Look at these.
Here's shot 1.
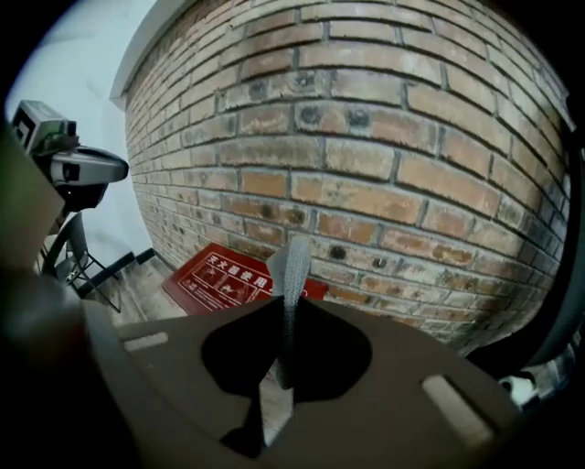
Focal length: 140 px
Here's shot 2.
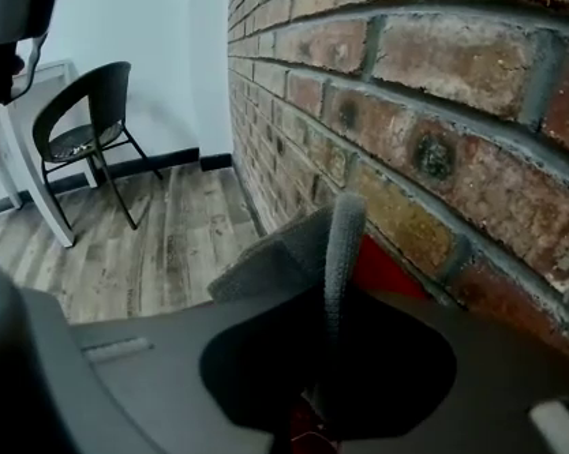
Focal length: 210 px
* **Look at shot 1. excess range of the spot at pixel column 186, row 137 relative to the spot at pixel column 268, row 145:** 2.5 in
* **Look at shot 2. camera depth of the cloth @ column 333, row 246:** 3.9 in
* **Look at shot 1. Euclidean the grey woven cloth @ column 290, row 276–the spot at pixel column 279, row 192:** 8.0 in
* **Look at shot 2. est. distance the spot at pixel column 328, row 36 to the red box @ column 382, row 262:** 8.4 in
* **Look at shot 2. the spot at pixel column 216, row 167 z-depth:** 50.4 in
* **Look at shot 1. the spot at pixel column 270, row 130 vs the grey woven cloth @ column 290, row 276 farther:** The spot at pixel column 270, row 130
